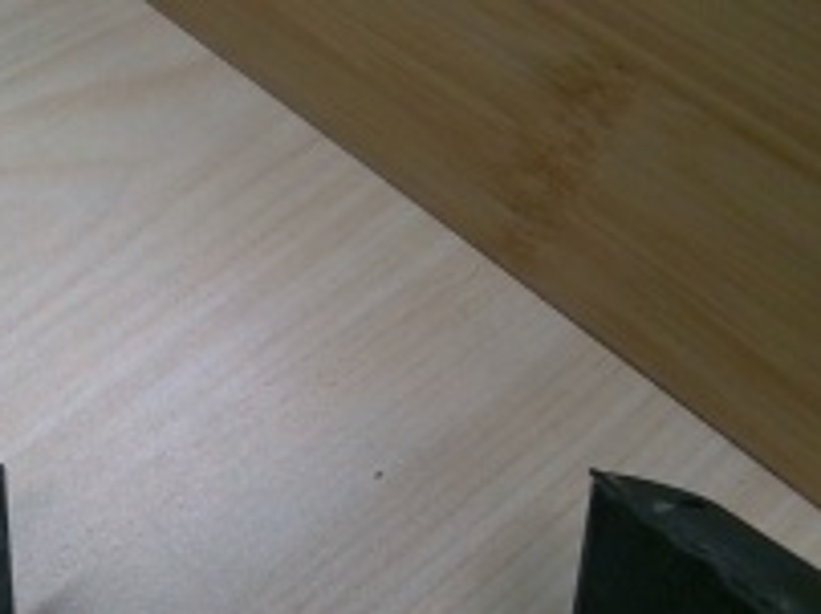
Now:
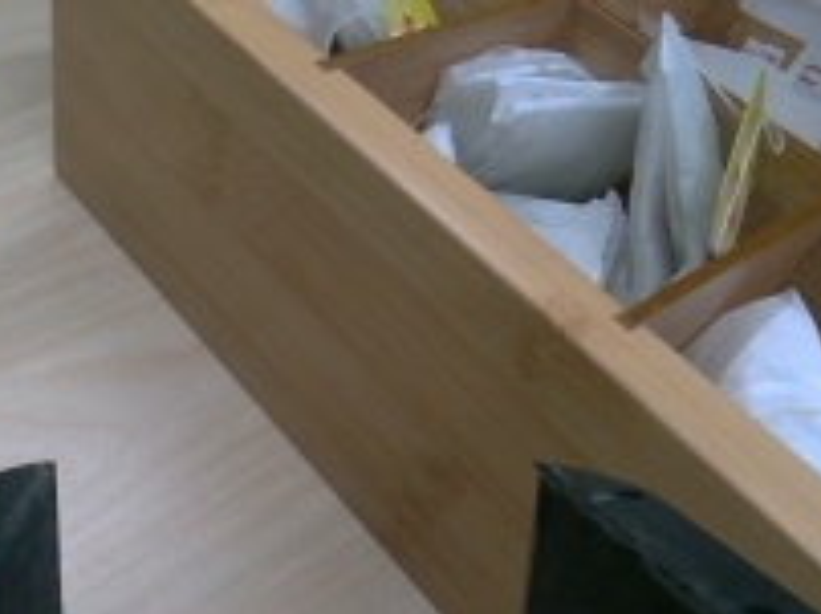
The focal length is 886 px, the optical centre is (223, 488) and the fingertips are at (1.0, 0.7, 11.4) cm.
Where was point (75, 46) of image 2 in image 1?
out of view
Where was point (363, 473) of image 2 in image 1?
[456, 147]
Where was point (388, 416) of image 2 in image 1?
[487, 27]
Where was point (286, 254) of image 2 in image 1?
out of view
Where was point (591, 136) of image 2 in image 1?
out of view
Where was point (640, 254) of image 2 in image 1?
out of view
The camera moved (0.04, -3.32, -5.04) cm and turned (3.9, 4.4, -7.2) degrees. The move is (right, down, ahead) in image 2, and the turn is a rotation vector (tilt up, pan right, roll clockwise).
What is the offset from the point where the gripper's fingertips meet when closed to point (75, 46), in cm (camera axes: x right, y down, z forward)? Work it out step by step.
In image 1: out of view, so can't triangulate
Estimated depth ≈ 20.6 cm
Right of the camera = (x - centre x) * depth / focal length = (75 - 223) * 20.6 / 886 = -3.4 cm
Down from the camera = (y - centre y) * depth / focal length = (46 - 488) * 20.6 / 886 = -10.3 cm
From the fingertips = (right, down, depth) - fingertips = (-3.4, -10.3, 20.6) - (1.0, 0.7, 11.4) = (-4.4, -11.0, 9.2) cm
Between the fingers? no
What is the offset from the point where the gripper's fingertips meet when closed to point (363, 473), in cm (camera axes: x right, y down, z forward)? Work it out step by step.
In image 1: (456, 147)
Lens distortion: small
Corrected for the turn = (456, 147) rotated by (-3.9, -4.4, 7.2) degrees = (416, 246)
Disparity in y = 246 - 473 = -227 px
Pixels from centre = 246 - 488 = -242 px
Depth = (focal length * move down - pixels from centre * move ahead) / disparity = (886 * (-3.32) - (-242) * (-5.04)) / (-227) = (-2941.52 - 1219.68) / (-227) = -4161.2 / (-227) = 18.3 cm
Right of the camera = (x - centre x) * depth / focal length = (363 - 223) * 18.3 / 886 = 2.9 cm
Down from the camera = (y - centre y) * depth / focal length = (473 - 488) * 18.3 / 886 = -0.3 cm
From the fingertips = (right, down, depth) - fingertips = (2.9, -0.3, 18.3) - (1.0, 0.7, 11.4) = (1.9, -1.0, 6.9) cm
Between the fingers? no
